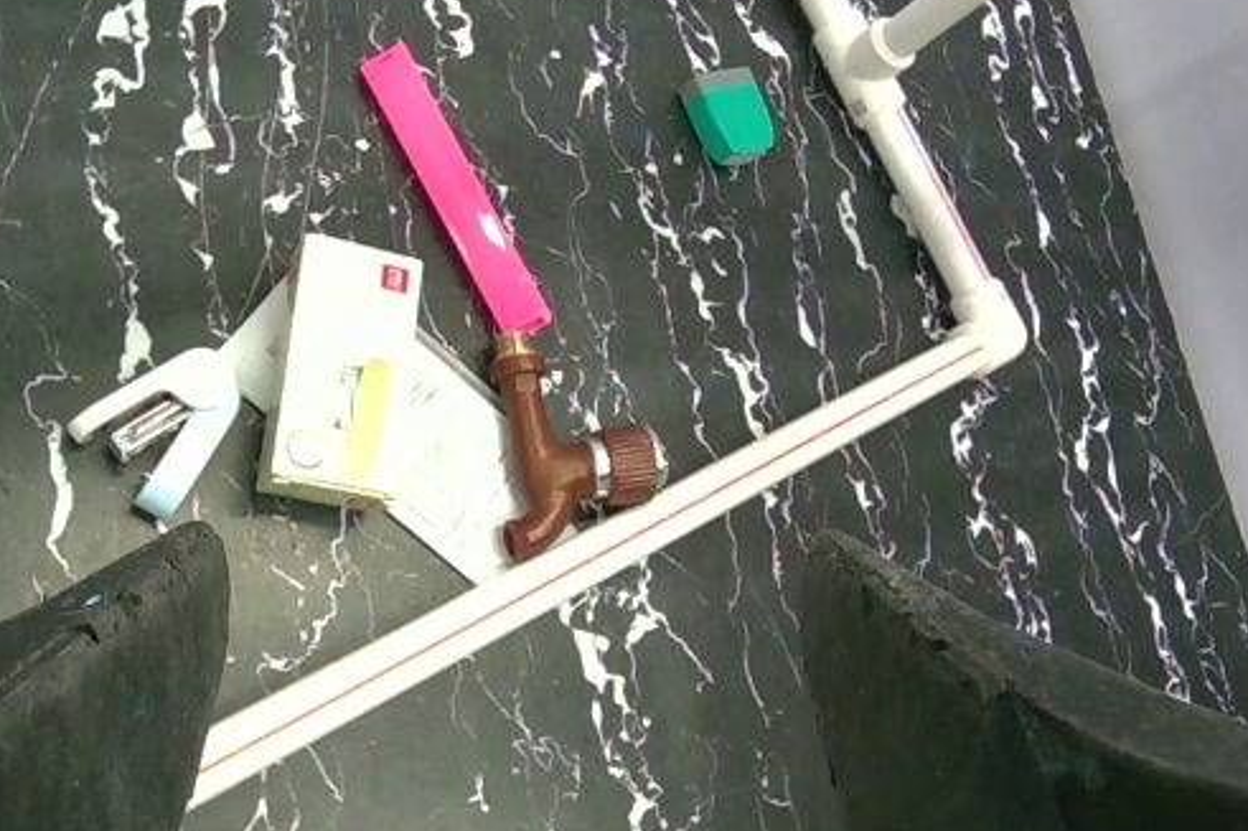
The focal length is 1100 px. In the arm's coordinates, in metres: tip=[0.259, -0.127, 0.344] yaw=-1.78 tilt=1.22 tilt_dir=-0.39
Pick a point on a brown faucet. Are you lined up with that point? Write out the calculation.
Brown faucet: pixel (611, 466)
Where the gripper would land if it went straight down: (152, 687)
Offset right in the image ≈ 0.189 m
Offset up in the image ≈ 0.105 m
Image right, in the arm's axes = (cos(yaw), sin(yaw)) = (cos(-1.78), sin(-1.78)) = (-0.208, -0.978)
Image up, in the arm's axes = (-sin(yaw), cos(yaw)) = (0.978, -0.208)
Move = offset right × image right + offset up × image up = 0.189 × (-0.208, -0.978) + 0.105 × (0.978, -0.208) = (0.063, -0.207) m
New position = tip + move = (0.259, -0.127) + (0.063, -0.207) = (0.322, -0.334) m
Distance to move = √(0.063² + (-0.207)²) = 0.216 m
Lined up (within 0.02 m)? 0.216 ≥ 0.02, so no
